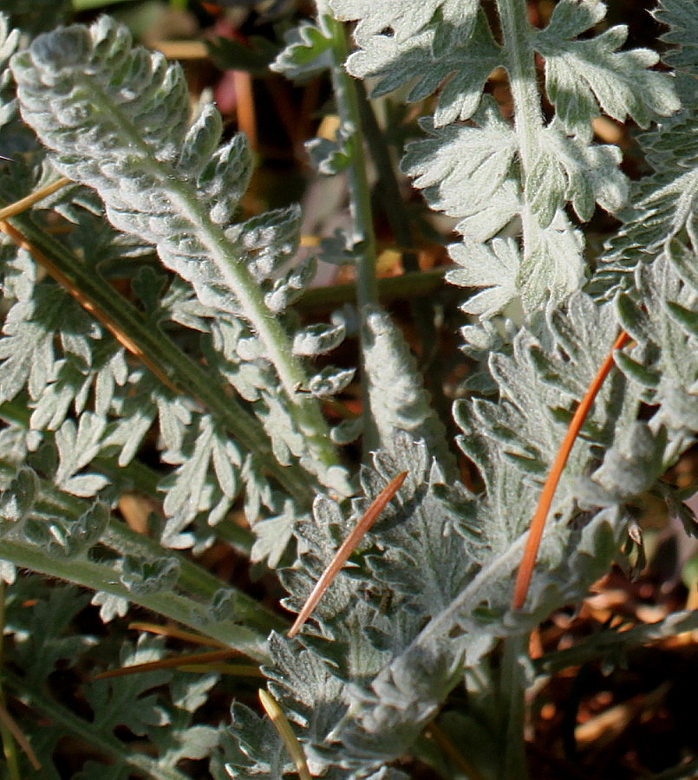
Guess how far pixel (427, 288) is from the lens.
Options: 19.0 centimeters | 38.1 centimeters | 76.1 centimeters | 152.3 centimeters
19.0 centimeters
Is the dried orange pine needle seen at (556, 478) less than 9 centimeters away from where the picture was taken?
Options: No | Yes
No
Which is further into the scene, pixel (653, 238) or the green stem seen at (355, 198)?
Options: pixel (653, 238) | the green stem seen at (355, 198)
the green stem seen at (355, 198)
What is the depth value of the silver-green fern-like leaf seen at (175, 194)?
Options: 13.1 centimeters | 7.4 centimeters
13.1 centimeters
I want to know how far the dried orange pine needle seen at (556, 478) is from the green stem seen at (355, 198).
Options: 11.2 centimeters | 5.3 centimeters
5.3 centimeters
